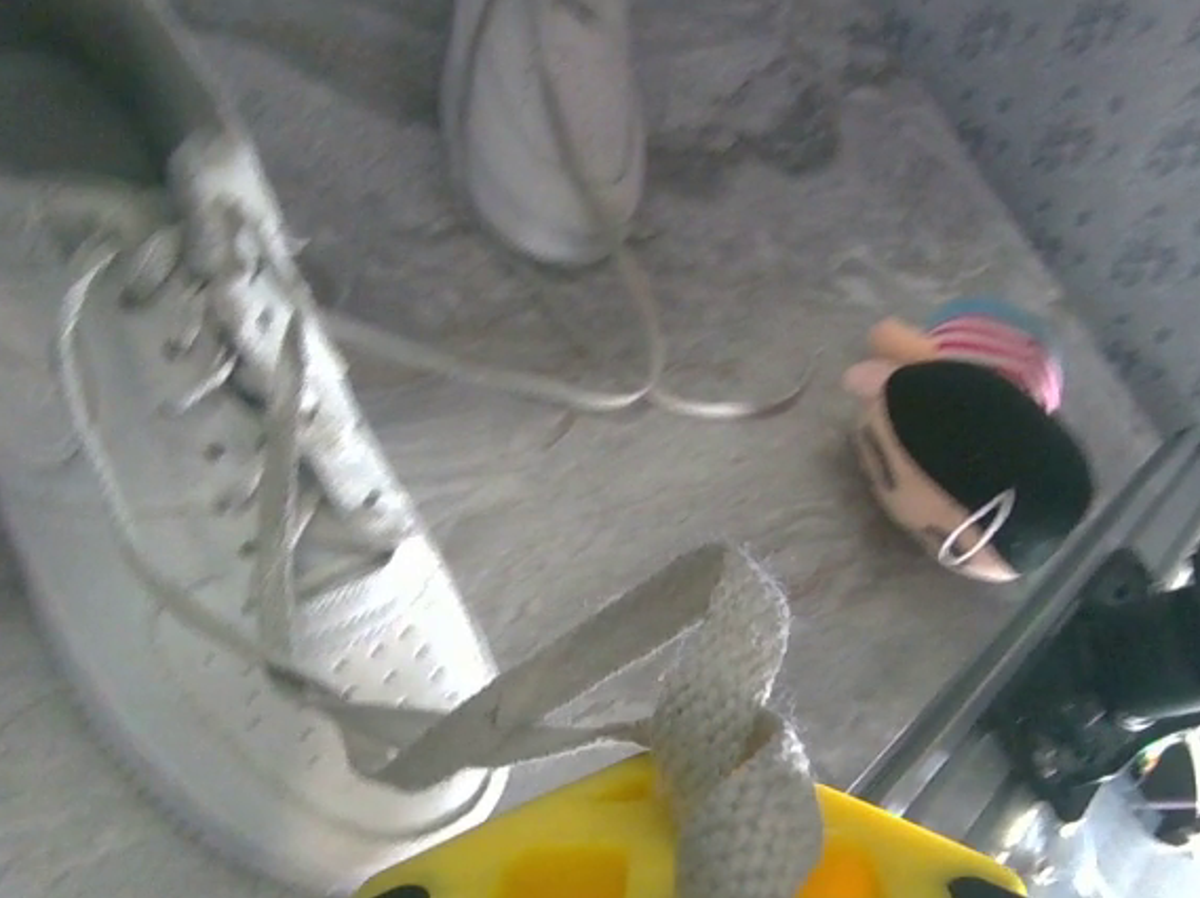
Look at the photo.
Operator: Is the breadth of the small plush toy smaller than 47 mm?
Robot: No.
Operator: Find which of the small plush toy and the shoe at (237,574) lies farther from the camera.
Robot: small plush toy
